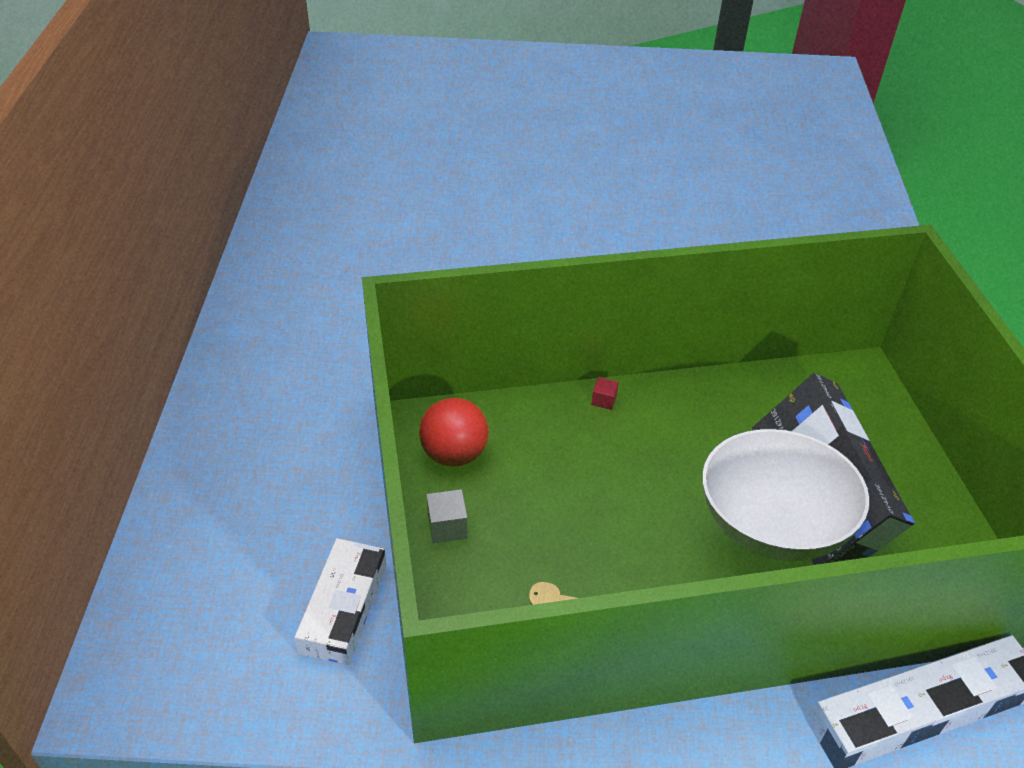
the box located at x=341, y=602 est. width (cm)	5.2
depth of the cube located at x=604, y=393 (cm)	109.7
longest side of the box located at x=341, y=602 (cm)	10.9
